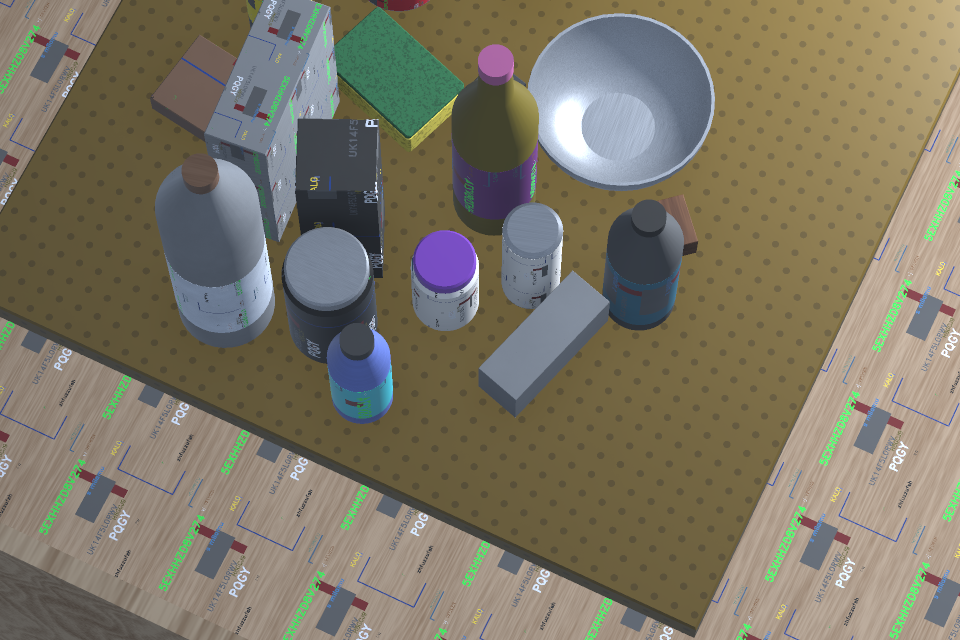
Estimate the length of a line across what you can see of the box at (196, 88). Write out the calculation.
True size ~ 8.2 cm
Edges: (175, 122), (221, 49)
Size in pixels = sqrt((221 - 175)**2 + (122 - 49)**2) = 86 px
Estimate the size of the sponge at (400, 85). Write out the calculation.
True size ~ 12.1 cm
Edges: (346, 35), (441, 123)
Size in pixels = sqrt((441 - 346)**2 + (123 - 35)**2) = 129 px
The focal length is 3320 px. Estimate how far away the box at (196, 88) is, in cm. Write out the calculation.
Depth = focal length * true size / size in pixels = 3320 * 8.2 / 86 = 316.6 cm
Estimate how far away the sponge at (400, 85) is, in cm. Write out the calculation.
Depth = focal length * true size / size in pixels = 3320 * 12.1 / 129 = 311.4 cm
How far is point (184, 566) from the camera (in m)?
3.788
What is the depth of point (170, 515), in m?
3.809
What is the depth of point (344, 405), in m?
2.939
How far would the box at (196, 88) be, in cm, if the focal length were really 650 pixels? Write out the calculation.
Depth = focal length * true size / size in pixels = 650 * 8.2 / 86 = 62.0 cm
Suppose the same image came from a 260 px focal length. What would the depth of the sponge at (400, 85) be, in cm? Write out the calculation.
Depth = focal length * true size / size in pixels = 260 * 12.1 / 129 = 24.4 cm
